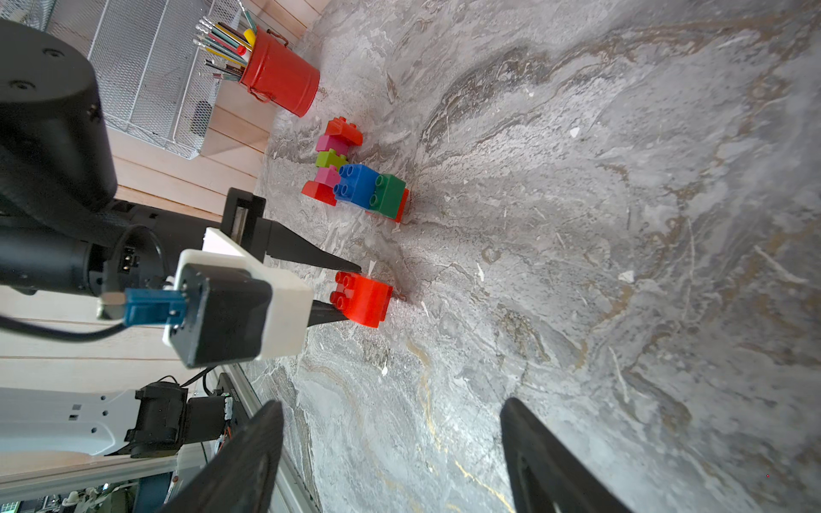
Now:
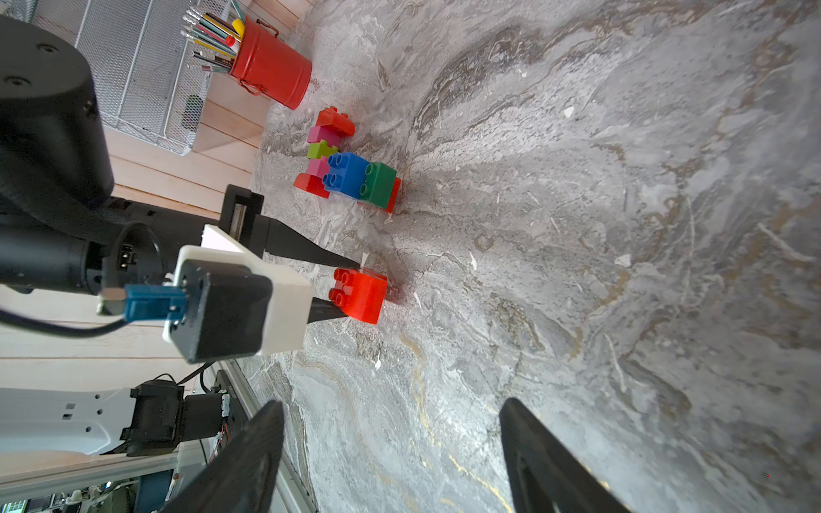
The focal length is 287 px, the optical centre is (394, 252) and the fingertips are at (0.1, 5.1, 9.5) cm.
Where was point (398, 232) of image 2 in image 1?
[406, 241]
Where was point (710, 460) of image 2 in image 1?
[710, 470]
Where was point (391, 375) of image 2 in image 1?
[398, 382]
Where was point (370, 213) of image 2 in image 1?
[378, 222]
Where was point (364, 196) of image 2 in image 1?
[373, 206]
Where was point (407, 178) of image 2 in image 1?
[415, 189]
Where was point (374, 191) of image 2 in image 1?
[384, 202]
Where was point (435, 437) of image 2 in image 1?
[441, 443]
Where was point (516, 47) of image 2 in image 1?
[523, 67]
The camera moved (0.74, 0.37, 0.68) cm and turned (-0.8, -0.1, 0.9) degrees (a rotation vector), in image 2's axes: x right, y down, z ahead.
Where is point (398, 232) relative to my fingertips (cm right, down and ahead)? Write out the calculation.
Match in image 1: (406, 241)
Lens distortion: small
Corrected for the turn = (406, 241) rotated by (0.8, 0.1, -0.9) degrees = (406, 237)
Disparity in x = 406 - 398 = 8 px, too small to triangulate
Depth by eye ≈ 26.5 cm
Right of the camera = (x - centre x) * depth / focal length = (398 - 394) * 26.5 / 287 = 0.4 cm
Down from the camera = (y - centre y) * depth / focal length = (232 - 252) * 26.5 / 287 = -1.8 cm
Offset = (right, down, depth) - fingertips = (0.4, -1.8, 26.5) - (0.1, 5.1, 9.5) = (0.3, -6.9, 17.0) cm
Between the fingers? no
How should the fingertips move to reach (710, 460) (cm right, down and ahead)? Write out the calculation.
Match in image 1: (710, 470)
Lens distortion: small
Corrected for the turn = (710, 470) rotated by (0.8, 0.1, -0.9) degrees = (711, 459)
Disparity in x = 711 - 710 = 1 px, too small to triangulate
Depth by eye ≈ 10.7 cm
Right of the camera ≈ 11.8 cm
Down from the camera ≈ 7.2 cm
Offset = (right, down, depth) - fingertips = (11.8, 7.2, 10.7) - (0.1, 5.1, 9.5) = (11.7, 2.1, 1.2) cm
Between the fingers? no
